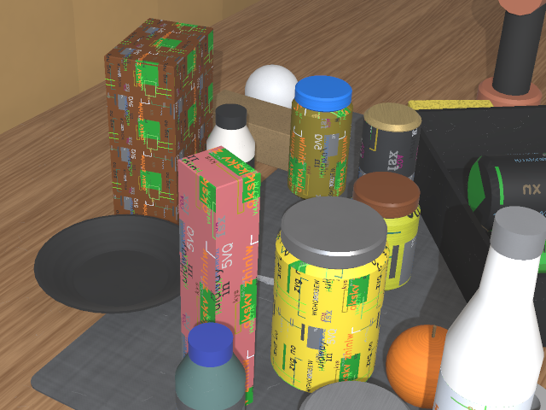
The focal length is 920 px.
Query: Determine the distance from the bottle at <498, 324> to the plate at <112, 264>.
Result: 418 mm
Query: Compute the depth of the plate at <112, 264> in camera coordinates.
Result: 848 mm
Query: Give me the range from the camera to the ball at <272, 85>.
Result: 1071 mm
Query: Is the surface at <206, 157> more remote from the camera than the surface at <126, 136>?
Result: no
